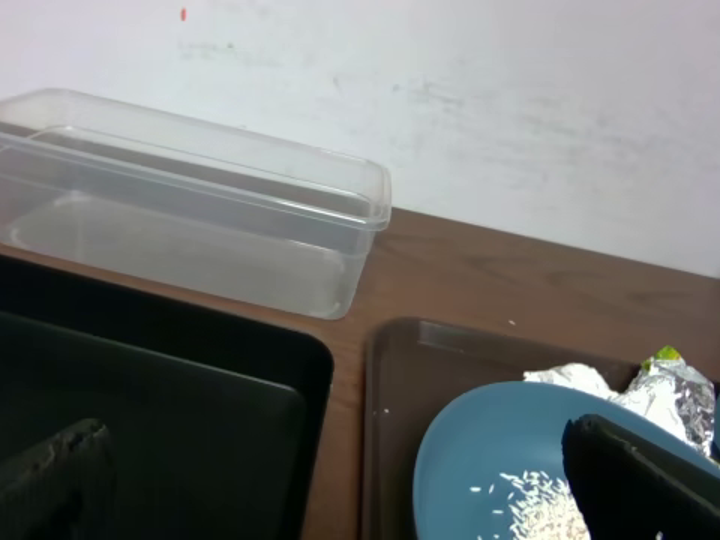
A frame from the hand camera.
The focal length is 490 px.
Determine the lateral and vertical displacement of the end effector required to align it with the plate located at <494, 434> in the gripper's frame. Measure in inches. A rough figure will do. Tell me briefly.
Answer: Move 4 inches right and 6 inches down.
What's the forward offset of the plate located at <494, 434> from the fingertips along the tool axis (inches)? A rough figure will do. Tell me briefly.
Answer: The plate located at <494, 434> is 6 inches ahead.
